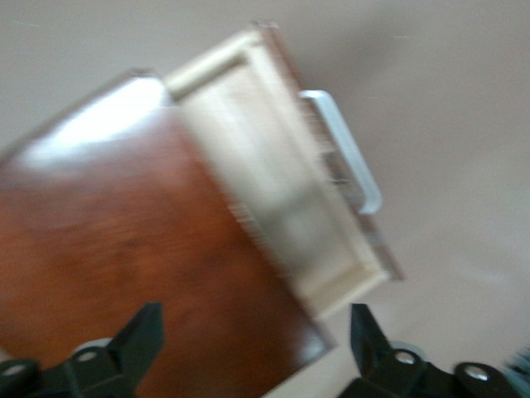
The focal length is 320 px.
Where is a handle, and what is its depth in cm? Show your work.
Position in the image: (325, 103)
Opposite edges: (313, 90), (375, 211)
Size in the image = √((375 − 313)² + (211 − 90)²) = 136 px
True size ≈ 16.5 cm
Depth = focal length × true size / size in the image = 320 × 16.5 / 136 = 38.8 cm
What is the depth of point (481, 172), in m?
0.602
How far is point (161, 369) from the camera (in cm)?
32.5
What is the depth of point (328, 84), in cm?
50.7
